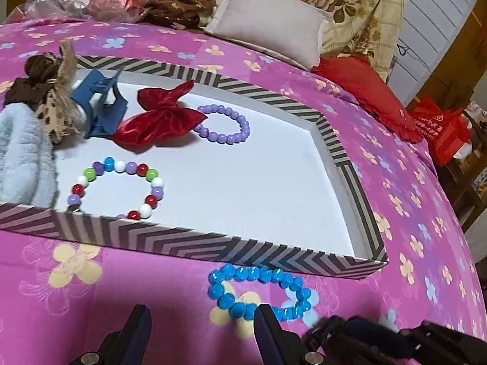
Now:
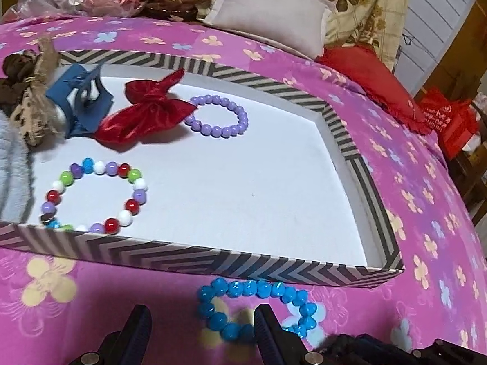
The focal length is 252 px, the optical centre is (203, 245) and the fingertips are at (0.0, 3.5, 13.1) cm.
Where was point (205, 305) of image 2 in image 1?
[216, 286]
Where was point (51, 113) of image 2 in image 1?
[74, 114]
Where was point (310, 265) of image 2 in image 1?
[306, 252]
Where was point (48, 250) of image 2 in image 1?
[76, 236]
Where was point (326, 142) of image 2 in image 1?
[319, 150]
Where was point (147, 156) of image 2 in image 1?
[161, 158]
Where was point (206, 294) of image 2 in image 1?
[217, 278]
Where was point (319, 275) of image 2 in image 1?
[313, 263]
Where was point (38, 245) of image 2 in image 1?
[69, 231]
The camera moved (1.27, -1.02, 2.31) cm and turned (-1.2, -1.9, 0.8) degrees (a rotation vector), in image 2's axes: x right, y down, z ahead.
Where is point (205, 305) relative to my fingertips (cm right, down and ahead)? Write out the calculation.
Match in image 1: (216, 286)
Lens distortion: small
Corrected for the turn = (216, 286) rotated by (1.2, 1.9, -0.8) degrees = (225, 280)
Shift in y = 280 − 305 = -25 px
Pixels from centre = 280 − 245 = 35 px
Depth = (focal length × move down − pixels from centre × move ahead) ÷ shift = (252 × (-1.02) − 35 × 2.31) ÷ (-25) = (-257.04 − 80.85) ÷ (-25) = -337.89 ÷ (-25) = 13.5 cm
Right of the camera = (x − centre x) × depth ÷ focal length = (205 − 203) × 13.5 ÷ 252 = 0.1 cm
Down from the camera = (y − centre y) × depth ÷ focal length = (305 − 245) × 13.5 ÷ 252 = 3.2 cm
From the fingertips = (right, down, depth) − fingertips = (0.1, 3.2, 13.5) − (0.0, 3.5, 13.1) = (0.1, -0.3, 0.4) cm
Would closing now pinch that exact spot? yes
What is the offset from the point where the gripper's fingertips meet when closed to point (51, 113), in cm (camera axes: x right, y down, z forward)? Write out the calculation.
Match in image 1: (74, 114)
Lens distortion: too large to triangulate
Estimated depth ≈ 14.4 cm
Right of the camera ≈ -11.4 cm
Down from the camera ≈ -9.9 cm
From the fingertips = (right, down, depth) − fingertips = (-11.4, -9.9, 14.4) − (0.0, 3.5, 13.1) = (-11.4, -13.4, 1.3) cm
Would closing now pinch that exact spot? no
